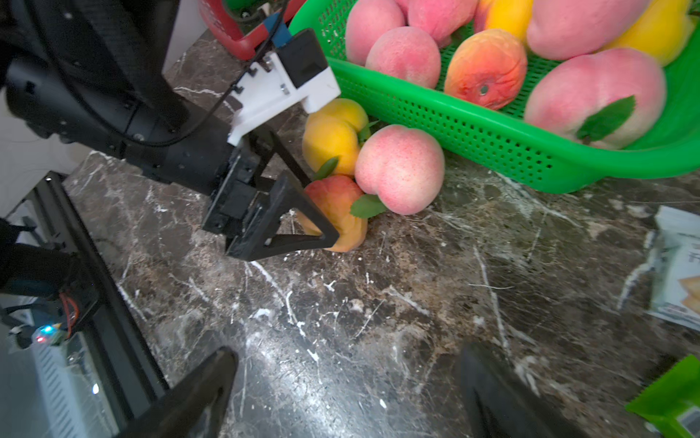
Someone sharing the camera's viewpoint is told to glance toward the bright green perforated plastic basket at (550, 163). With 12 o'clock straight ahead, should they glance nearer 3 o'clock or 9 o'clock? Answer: 3 o'clock
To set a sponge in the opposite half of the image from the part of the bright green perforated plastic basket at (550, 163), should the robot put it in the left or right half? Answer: left
